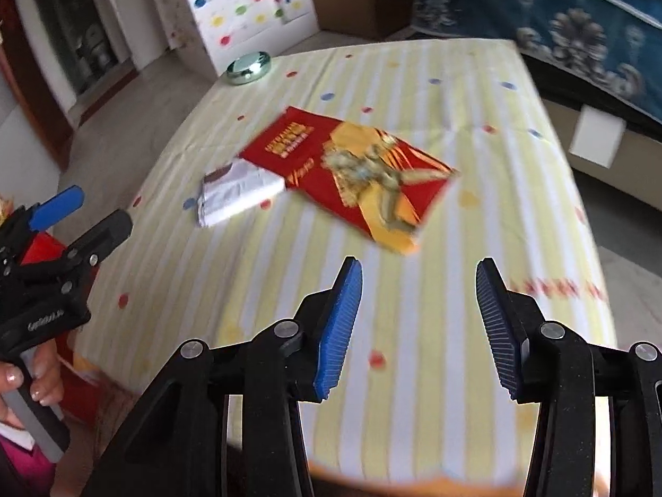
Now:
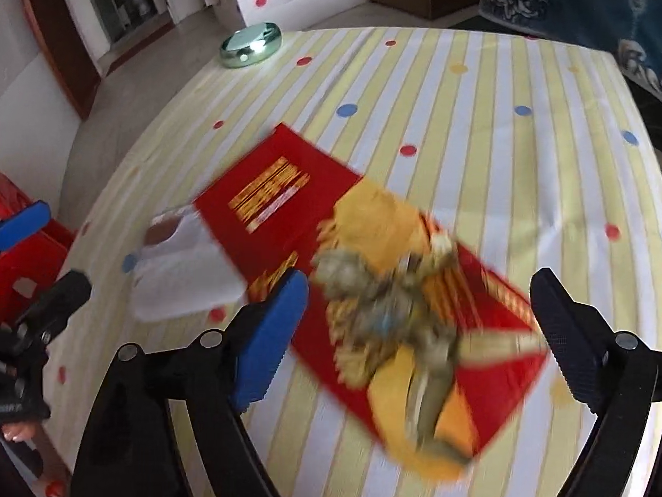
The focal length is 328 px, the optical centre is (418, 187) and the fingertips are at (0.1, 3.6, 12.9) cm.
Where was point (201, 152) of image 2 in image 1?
[233, 133]
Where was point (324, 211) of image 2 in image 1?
[325, 138]
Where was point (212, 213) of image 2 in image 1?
[253, 156]
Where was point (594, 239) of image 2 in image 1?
[478, 134]
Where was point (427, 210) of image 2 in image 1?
[380, 132]
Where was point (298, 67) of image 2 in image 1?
[288, 78]
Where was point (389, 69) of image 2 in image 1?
[350, 71]
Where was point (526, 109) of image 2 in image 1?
[436, 79]
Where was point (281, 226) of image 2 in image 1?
[301, 150]
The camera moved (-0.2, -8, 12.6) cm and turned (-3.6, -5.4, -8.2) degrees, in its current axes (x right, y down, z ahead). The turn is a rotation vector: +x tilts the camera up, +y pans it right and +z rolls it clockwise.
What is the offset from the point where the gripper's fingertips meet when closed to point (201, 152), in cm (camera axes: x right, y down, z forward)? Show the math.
Match in image 1: (233, 133)
Lens distortion: noticeable, but triangulation still works here
Without the rotation = (233, 133) rotated by (3.6, 5.4, 8.2) degrees = (280, 92)
Disparity in x = 280 - 201 = 79 px
Pixels from centre = 280 - 418 = -138 px
Depth = (focal length × move right - pixels from centre × move ahead) / disparity = (328 × (-0.2) - (-138) × 12.6) / 79 = (-65.6 - (-1738.8)) / 79 = 1673.2 / 79 = 21.2 cm
Right of the camera ≈ -16.8 cm
Down from the camera ≈ -2.7 cm
Offset = (right, down, depth) - fingertips = (-16.8, -2.7, 21.2) - (0.1, 3.6, 12.9) = (-16.9, -6.3, 8.3) cm
If I closed now, would that point be between the fingertips? no
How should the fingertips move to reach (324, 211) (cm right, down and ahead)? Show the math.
Match in image 1: (325, 138)
Lens distortion: small
Without the rotation = (325, 138) rotated by (3.6, 5.4, 8.2) degrees = (366, 107)
Disparity in y = 107 - 211 = -104 px
Pixels from centre = 107 - 187 = -80 px
Depth = (focal length × move down - pixels from centre × move ahead) / disparity = (328 × (-8) - (-80) × 12.6) / (-104) = (-2624 - (-1008)) / (-104) = -1616 / (-104) = 15.5 cm
Right of the camera = (x - centre x) × depth / focal length = (324 - 418) × 15.5 / 328 = -4.4 cm
Down from the camera = (y - centre y) × depth / focal length = (211 - 187) × 15.5 / 328 = 1.1 cm
Offset = (right, down, depth) - fingertips = (-4.4, 1.1, 15.5) - (0.1, 3.6, 12.9) = (-4.5, -2.5, 2.6) cm
If I closed now, would that point be between the fingertips? no
